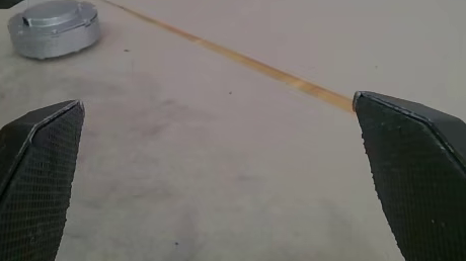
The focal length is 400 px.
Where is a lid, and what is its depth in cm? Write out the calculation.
Location: (55, 27)
Opposite edges: (10, 37), (98, 20)
Apparent size = √((98 - 10)² + (37 - 20)²) = 90 px
True size ≈ 8.2 cm
Distance = focal length × true size / apparent size = 400 × 8.2 / 90 = 36.4 cm
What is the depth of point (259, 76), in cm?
31.9
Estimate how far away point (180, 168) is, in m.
0.229
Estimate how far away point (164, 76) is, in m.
0.327
